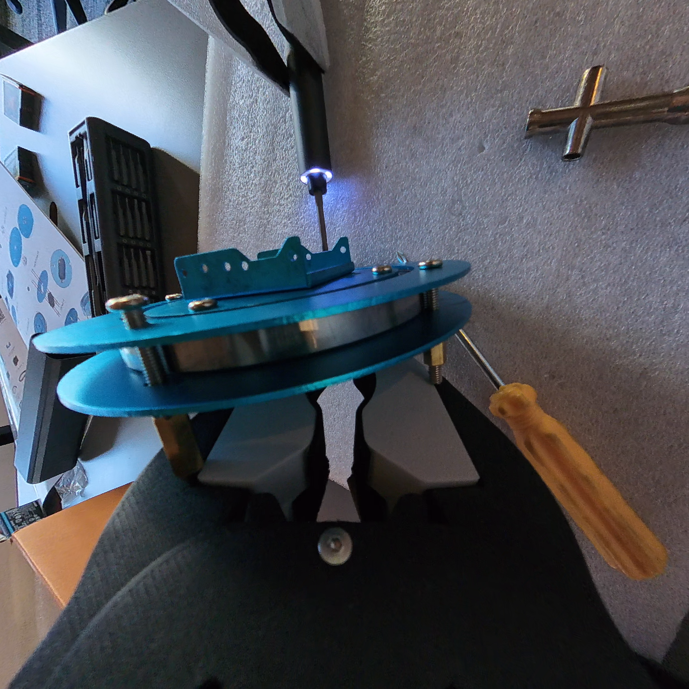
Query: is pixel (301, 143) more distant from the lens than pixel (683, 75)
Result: yep
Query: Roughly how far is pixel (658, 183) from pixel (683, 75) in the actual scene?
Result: approx. 0.031 metres
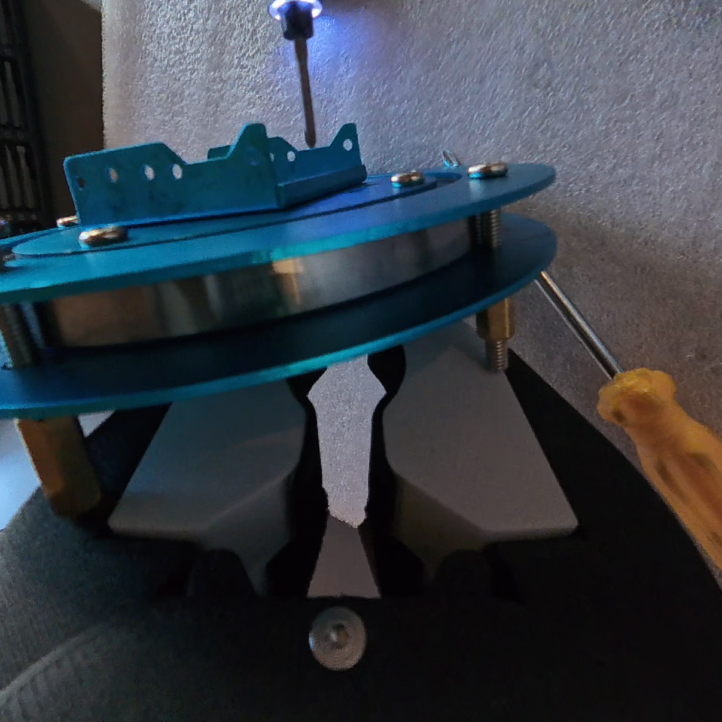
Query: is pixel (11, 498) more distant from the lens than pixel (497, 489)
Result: yep
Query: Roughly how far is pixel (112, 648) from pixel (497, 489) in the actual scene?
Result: approx. 0.050 metres
